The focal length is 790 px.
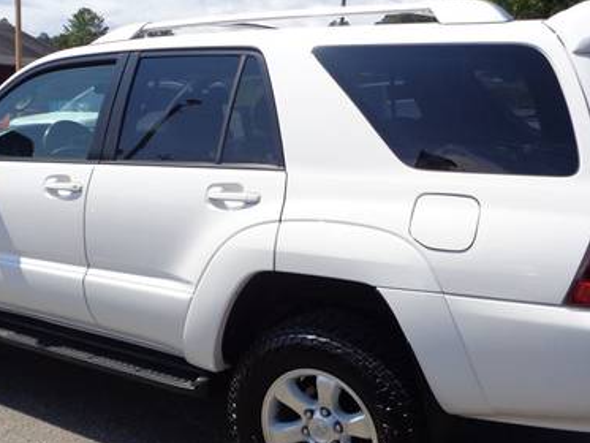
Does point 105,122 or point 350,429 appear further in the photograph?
point 105,122

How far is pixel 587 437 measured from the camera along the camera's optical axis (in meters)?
3.77

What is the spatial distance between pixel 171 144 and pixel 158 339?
820mm

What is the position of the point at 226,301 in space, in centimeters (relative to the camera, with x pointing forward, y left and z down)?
(301, 26, 31)

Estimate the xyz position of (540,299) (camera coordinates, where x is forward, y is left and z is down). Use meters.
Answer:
(2.42, -0.75, 0.24)

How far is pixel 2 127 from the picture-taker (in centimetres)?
398

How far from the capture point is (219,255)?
3.01 meters

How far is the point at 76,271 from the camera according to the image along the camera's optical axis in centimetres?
350

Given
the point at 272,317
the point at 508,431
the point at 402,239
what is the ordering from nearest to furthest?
the point at 402,239 < the point at 272,317 < the point at 508,431

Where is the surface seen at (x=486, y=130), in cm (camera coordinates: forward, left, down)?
(262, -63, -30)

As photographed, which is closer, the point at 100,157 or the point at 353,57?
the point at 353,57

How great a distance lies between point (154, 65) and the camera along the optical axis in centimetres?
349

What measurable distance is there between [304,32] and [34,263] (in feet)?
5.50

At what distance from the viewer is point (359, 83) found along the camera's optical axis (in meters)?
2.89

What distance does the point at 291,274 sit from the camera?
2.89 metres

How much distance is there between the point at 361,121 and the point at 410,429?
1.09 meters

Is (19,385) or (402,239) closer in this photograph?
(402,239)

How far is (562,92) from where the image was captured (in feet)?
8.27

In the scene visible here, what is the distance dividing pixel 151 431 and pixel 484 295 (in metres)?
2.02

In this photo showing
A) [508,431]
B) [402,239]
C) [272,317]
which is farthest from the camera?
[508,431]

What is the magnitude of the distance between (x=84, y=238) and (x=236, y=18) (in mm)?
1170

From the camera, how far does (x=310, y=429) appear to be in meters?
2.93

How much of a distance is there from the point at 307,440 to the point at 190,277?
78cm
